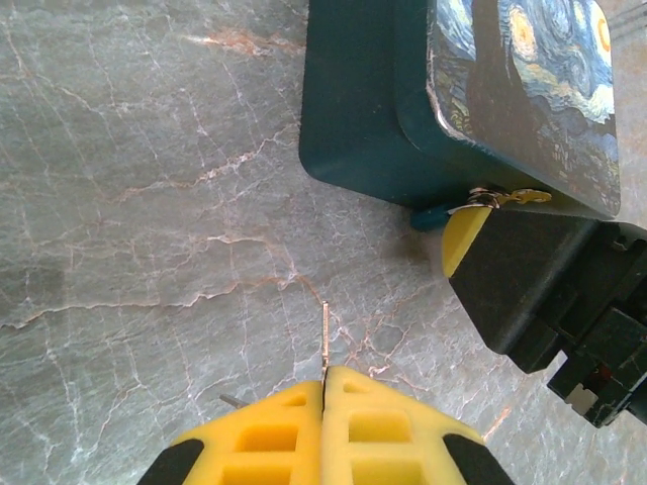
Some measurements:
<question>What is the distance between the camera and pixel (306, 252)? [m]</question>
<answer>0.178 m</answer>
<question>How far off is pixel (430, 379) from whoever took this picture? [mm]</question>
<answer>221 mm</answer>
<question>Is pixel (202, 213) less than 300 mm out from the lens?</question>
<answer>yes</answer>
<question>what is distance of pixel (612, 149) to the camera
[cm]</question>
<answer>22.0 cm</answer>
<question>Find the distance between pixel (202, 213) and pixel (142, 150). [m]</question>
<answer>0.030 m</answer>
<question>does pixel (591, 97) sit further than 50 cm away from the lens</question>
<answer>no</answer>
